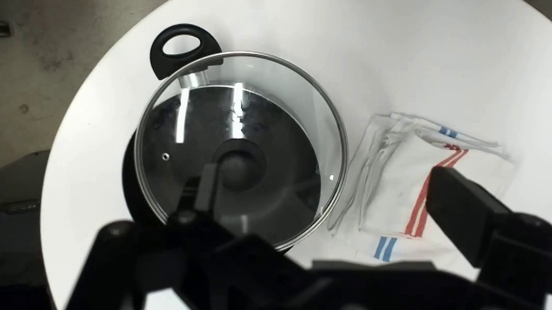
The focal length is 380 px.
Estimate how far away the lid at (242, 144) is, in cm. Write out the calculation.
Real size ≈ 24.6 cm
Endpoints: (141, 120), (345, 169)
Size in the image = √((345 - 141)² + (169 - 120)²) = 210 px
Distance from the camera = focal length × real size / size in the image = 380 × 24.6 / 210 = 44.5 cm
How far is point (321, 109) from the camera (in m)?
0.434
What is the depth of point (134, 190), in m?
0.473
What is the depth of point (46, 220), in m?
0.625
